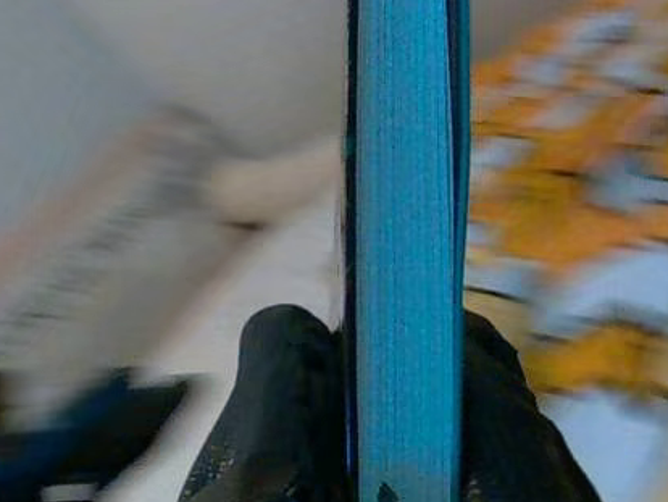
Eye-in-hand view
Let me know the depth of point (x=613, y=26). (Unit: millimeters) 969 mm
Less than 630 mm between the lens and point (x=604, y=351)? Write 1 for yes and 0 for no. 1
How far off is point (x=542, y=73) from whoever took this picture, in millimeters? 1028 mm
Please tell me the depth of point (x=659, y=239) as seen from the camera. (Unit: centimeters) 47.2 cm
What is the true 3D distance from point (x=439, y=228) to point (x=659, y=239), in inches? 18.1 in
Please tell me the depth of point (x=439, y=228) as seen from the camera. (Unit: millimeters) 69 mm
